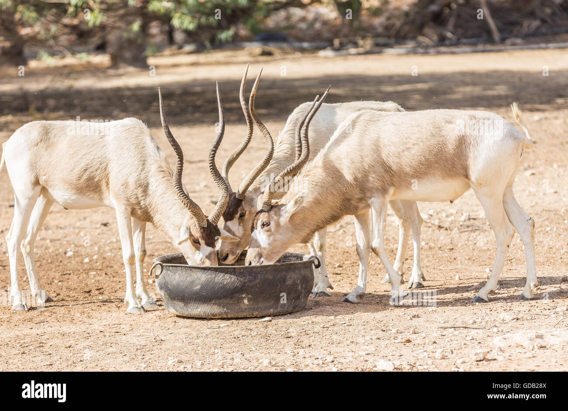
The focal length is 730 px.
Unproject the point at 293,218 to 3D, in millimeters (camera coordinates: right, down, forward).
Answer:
(98, 137, 7637)

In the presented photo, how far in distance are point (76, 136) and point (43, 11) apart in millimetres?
10958

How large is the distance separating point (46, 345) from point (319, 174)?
3158mm

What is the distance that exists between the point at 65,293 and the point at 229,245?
2.26m

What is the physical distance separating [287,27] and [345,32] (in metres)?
16.9

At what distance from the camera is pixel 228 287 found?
675cm

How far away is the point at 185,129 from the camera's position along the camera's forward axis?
17234mm

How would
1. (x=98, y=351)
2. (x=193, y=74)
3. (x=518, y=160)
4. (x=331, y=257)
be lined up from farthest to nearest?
(x=193, y=74) > (x=331, y=257) > (x=518, y=160) > (x=98, y=351)

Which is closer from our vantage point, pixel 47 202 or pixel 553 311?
pixel 553 311

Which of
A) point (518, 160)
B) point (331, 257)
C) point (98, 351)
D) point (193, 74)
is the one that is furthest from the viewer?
point (193, 74)

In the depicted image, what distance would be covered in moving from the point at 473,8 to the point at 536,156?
2150cm

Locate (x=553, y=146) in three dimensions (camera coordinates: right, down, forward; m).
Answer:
(5.33, -1.16, 14.51)

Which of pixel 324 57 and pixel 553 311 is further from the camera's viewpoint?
pixel 324 57

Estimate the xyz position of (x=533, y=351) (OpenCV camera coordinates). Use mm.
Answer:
(1858, 1089, 5457)

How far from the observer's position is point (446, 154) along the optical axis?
7.36 metres

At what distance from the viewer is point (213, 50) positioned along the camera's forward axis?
34.5 m

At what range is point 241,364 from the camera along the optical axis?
5.63m

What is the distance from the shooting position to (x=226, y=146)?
1544 centimetres

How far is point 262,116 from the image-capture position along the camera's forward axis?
1836 centimetres

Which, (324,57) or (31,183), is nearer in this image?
(31,183)

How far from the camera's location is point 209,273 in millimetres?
6734

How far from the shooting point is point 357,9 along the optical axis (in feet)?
66.5

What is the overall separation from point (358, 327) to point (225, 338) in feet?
3.88
